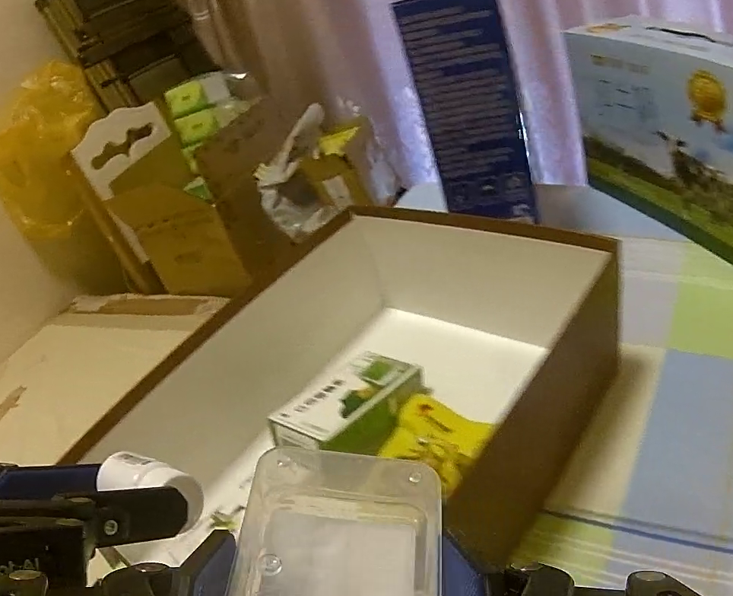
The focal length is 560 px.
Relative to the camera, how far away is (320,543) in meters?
0.124

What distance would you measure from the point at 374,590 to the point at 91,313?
1.508 m

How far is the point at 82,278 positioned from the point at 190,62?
32.50 inches

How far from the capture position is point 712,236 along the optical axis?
0.472 metres

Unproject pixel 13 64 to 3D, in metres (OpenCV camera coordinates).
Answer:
(-0.975, -0.723, 1.307)

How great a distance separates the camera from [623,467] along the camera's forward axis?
330mm

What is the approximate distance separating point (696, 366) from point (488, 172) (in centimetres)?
24.5

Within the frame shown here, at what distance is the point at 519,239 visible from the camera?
40.1cm

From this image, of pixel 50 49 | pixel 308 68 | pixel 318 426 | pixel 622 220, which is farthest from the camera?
pixel 308 68

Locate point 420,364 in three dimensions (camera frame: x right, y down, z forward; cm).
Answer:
(4.4, 5.3, 46.3)

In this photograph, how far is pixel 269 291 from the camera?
0.435 metres

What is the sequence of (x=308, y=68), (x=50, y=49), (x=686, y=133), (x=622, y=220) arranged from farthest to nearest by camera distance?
1. (x=308, y=68)
2. (x=50, y=49)
3. (x=622, y=220)
4. (x=686, y=133)

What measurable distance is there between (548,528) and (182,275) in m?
1.148

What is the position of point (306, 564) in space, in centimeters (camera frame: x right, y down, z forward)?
(-1.3, 6.0, 12.0)

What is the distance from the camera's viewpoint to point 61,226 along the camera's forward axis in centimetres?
135.3

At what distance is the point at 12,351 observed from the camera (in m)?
1.392

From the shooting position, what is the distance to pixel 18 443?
3.418ft

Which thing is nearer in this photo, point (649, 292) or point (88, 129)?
point (649, 292)

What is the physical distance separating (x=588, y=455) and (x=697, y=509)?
0.084 m

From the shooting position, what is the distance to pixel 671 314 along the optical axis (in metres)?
0.430

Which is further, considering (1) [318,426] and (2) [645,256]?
(2) [645,256]

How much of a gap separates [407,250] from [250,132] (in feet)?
3.173

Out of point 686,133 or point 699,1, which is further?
point 699,1
